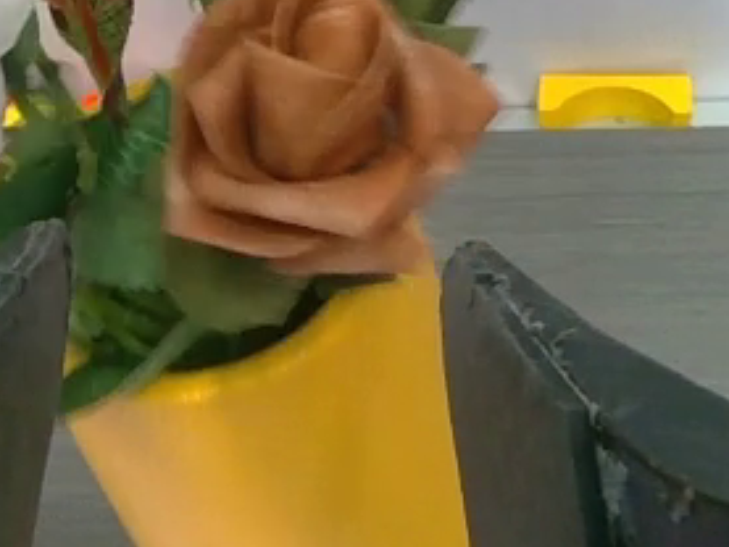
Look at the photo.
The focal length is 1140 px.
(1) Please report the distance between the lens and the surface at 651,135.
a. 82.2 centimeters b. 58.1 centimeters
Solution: b
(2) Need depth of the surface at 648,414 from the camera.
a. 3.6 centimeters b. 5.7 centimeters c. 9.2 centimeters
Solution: c
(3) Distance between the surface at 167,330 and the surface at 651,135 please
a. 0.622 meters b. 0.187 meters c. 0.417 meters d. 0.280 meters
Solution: c
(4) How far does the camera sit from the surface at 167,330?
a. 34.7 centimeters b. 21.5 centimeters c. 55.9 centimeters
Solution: b
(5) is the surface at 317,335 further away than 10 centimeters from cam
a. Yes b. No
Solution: a
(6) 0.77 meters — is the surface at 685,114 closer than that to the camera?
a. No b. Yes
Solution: b
